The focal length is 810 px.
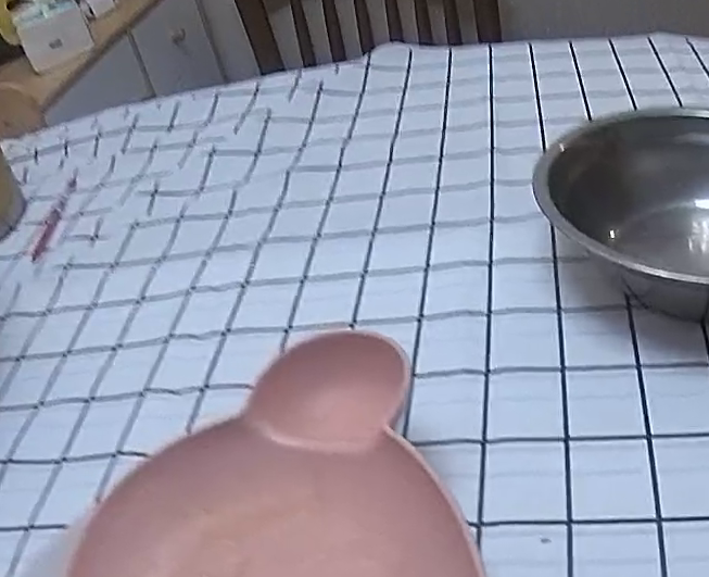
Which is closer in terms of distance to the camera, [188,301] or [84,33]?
[188,301]

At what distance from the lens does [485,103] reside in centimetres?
64.7

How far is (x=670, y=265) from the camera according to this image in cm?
43.4

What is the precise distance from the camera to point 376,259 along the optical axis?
495 millimetres

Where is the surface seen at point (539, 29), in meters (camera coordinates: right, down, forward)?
(0.311, -0.457, 1.328)

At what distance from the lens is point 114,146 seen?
0.751m

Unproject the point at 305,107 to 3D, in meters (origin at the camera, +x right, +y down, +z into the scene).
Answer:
(-0.042, -0.162, 0.708)

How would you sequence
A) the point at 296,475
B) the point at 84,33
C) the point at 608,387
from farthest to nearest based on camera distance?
the point at 84,33 > the point at 608,387 > the point at 296,475

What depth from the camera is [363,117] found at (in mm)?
666

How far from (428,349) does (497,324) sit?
0.040 meters

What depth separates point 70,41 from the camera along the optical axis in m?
0.978

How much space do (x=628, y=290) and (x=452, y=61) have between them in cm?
38.3

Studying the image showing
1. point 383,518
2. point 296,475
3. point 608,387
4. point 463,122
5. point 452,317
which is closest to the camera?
point 383,518

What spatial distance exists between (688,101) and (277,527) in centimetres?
48.3

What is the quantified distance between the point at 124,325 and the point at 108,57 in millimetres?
657

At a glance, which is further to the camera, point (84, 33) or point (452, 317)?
point (84, 33)

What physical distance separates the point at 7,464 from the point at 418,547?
0.264 m

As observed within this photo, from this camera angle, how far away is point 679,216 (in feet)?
1.543

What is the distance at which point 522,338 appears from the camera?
0.411m

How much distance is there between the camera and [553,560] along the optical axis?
301mm

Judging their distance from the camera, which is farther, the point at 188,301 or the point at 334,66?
the point at 334,66

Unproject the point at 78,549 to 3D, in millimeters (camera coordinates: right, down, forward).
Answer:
(-111, 101, 298)

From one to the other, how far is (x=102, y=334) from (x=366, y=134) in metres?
0.267
